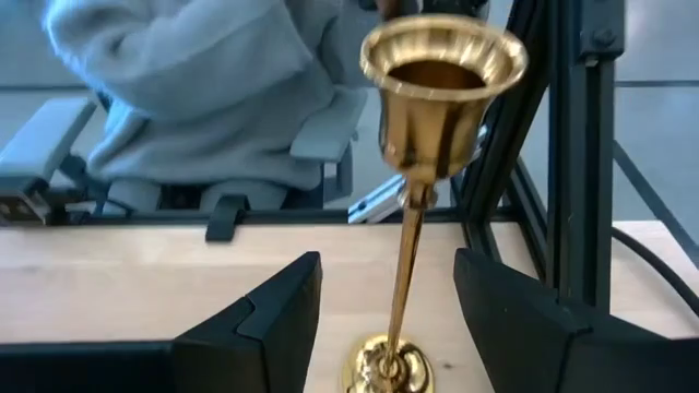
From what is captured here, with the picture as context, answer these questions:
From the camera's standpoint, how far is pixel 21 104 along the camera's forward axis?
1747mm

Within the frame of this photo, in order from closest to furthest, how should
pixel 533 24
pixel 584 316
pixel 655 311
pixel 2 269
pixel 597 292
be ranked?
pixel 584 316 < pixel 597 292 < pixel 533 24 < pixel 655 311 < pixel 2 269

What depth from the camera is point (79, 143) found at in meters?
0.705

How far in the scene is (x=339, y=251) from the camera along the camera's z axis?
1.104 ft

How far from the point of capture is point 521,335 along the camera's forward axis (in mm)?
71

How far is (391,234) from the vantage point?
13.76 inches

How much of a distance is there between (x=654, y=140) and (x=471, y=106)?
243.6 cm

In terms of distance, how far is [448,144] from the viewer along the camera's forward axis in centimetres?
8.9

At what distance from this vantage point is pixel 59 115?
69.0cm

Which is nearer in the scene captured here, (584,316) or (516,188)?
(584,316)

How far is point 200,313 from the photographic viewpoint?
0.973 ft

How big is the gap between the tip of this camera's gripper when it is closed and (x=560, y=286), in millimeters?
118

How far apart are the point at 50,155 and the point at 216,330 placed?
2.531 ft

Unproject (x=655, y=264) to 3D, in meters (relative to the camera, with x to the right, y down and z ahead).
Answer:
(0.269, 0.057, 0.310)

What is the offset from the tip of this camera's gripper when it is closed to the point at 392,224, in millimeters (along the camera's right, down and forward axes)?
(30, 5, 249)

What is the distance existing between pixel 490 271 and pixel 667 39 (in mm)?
3568

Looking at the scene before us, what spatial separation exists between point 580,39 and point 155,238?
0.372 m

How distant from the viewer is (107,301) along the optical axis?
30.5cm

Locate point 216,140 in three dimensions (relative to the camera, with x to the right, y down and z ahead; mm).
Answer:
(-247, -110, 642)

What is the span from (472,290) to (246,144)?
2.059ft

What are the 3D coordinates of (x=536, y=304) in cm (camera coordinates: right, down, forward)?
(3.6, 2.0, 6.9)

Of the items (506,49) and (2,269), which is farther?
(2,269)

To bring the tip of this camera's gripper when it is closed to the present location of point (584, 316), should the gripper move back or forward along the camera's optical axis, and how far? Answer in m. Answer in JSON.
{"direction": "back", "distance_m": 0.045}

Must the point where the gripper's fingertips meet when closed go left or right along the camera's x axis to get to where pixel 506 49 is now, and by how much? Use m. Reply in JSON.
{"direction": "right", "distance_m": 0.028}

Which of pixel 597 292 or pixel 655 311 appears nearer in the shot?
pixel 597 292

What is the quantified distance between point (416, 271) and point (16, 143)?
2.477ft

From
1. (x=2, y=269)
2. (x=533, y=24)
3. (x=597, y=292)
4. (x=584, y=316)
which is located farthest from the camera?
(x=2, y=269)
